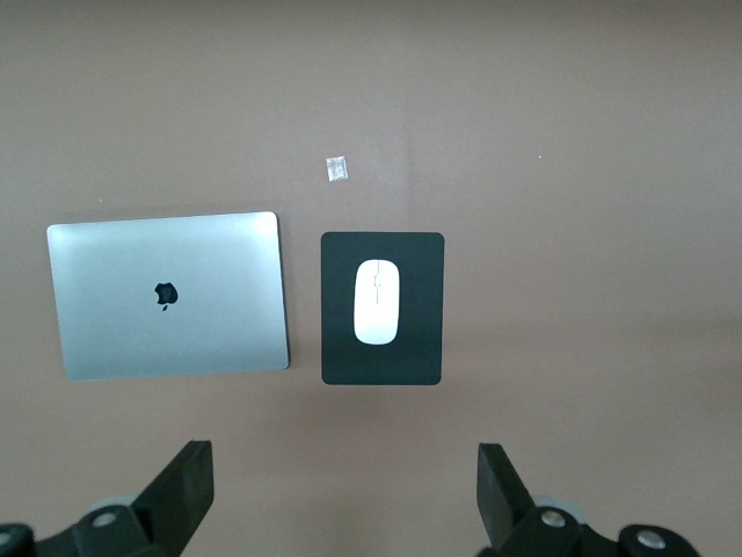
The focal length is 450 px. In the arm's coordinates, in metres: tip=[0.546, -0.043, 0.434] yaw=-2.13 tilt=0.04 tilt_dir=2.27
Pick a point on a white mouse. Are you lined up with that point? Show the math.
White mouse: pixel (377, 275)
Spot straight below the gripper: (371, 287)
Gap right in the image ≈ 0.008 m
Gap up in the image ≈ 0.016 m
Image right, in the arm's axes = (cos(yaw), sin(yaw)) = (cos(-2.13), sin(-2.13)) = (-0.531, -0.848)
Image up, in the arm's axes = (-sin(yaw), cos(yaw)) = (0.848, -0.531)
Move = gap right · image right + gap up · image up = 0.008 · (-0.531, -0.848) + 0.016 · (0.848, -0.531) = (0.009, -0.015) m
Goal = tip + move = (0.546, -0.043) + (0.009, -0.015) = (0.555, -0.058) m
Distance to move = √(0.009² + (-0.015)²) = 0.017 m
Lined up (within 0.02 m)? 0.017 < 0.02, so yes
